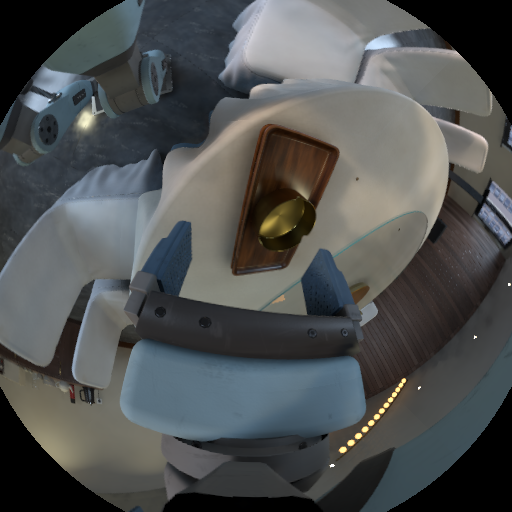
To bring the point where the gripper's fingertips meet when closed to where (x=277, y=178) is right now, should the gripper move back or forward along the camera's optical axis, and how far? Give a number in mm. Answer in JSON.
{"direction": "forward", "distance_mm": 99}

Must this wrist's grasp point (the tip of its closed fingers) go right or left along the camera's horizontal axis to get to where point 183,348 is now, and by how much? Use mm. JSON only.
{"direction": "left", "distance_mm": 23}

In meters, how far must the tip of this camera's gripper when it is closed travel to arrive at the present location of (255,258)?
0.212

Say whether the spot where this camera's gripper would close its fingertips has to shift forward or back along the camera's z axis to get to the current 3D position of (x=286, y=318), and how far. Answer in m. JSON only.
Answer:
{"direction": "back", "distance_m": 0.064}

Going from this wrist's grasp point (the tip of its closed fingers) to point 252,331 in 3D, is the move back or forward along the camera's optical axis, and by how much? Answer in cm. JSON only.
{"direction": "back", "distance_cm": 7.1}

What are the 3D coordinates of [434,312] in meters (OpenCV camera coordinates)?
(3.648, 1.155, 2.035)

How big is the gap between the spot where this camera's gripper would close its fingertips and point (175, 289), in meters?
0.062

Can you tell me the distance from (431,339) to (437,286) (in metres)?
1.109

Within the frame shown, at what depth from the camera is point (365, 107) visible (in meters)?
0.181

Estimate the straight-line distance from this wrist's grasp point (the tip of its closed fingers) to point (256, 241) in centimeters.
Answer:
18.0

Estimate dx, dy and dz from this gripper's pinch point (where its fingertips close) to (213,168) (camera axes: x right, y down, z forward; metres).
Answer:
(-0.055, -0.117, 0.078)

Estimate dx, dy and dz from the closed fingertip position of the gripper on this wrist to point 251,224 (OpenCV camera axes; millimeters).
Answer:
(-5, -48, 140)

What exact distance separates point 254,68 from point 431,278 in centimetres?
436.0

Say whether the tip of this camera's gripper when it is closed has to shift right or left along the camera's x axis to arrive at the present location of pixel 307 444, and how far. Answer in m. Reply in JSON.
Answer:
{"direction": "right", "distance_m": 0.019}

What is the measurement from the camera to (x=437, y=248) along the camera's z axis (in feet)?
7.639

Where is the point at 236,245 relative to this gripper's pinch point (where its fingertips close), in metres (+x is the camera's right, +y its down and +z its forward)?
(-0.032, -0.017, 0.171)

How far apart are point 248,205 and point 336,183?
0.194 m

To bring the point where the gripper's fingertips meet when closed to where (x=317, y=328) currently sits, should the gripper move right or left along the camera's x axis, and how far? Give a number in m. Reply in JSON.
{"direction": "right", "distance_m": 0.029}

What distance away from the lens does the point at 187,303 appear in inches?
2.44

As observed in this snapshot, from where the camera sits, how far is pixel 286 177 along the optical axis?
0.767 feet
